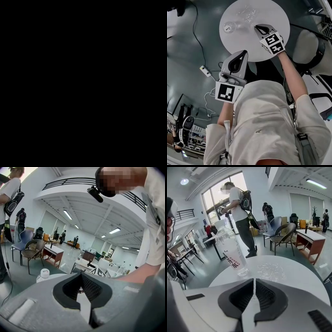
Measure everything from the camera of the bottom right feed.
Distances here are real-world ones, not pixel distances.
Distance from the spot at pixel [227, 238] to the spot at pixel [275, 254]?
1.1 m
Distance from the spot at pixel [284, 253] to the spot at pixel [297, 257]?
0.3 m
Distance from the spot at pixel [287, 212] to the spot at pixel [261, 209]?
1.7 m
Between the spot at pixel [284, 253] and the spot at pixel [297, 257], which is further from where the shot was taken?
the spot at pixel [284, 253]
